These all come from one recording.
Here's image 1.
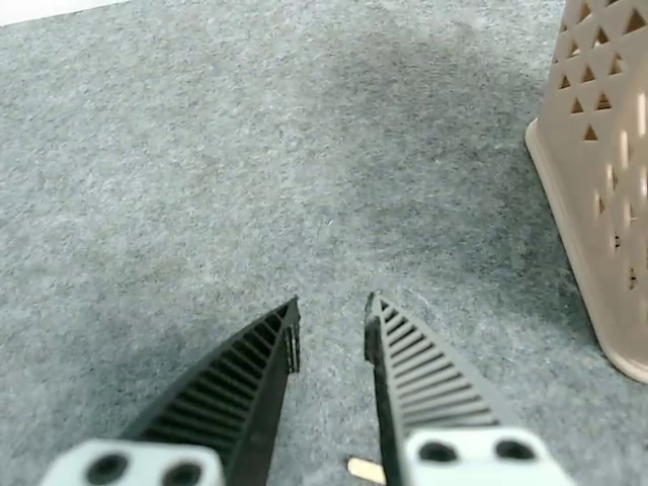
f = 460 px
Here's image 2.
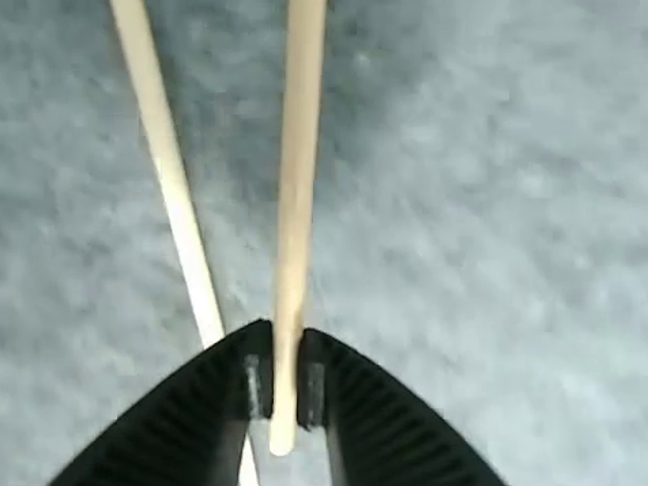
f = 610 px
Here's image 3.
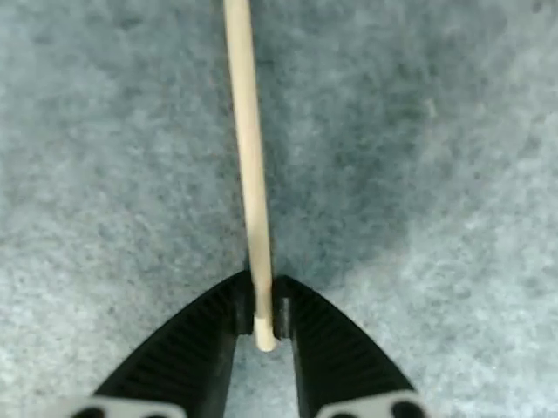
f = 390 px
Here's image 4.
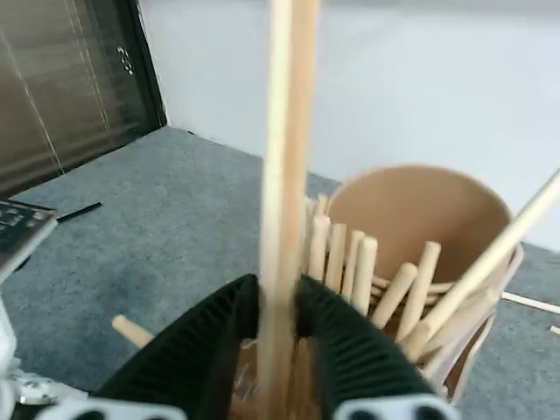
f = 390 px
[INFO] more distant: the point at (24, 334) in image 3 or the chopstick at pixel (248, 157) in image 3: point at (24, 334) in image 3
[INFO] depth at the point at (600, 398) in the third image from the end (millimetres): 162
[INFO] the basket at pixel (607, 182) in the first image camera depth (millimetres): 161
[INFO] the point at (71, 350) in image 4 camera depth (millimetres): 322
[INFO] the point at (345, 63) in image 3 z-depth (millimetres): 104
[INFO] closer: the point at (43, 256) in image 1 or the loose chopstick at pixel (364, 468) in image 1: loose chopstick at pixel (364, 468) in image 1
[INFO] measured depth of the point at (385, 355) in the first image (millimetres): 99
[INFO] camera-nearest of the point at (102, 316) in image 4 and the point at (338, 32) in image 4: point at (102, 316) in image 4
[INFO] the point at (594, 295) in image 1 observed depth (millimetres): 176
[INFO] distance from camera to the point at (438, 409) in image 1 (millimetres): 83
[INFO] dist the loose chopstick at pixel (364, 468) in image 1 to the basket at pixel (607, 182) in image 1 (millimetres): 133
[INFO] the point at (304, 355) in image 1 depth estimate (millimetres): 193
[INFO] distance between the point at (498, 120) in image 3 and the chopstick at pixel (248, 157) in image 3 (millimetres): 70
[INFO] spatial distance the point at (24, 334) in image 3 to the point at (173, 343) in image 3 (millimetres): 76
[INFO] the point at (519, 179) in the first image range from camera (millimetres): 222
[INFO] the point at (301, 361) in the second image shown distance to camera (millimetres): 118
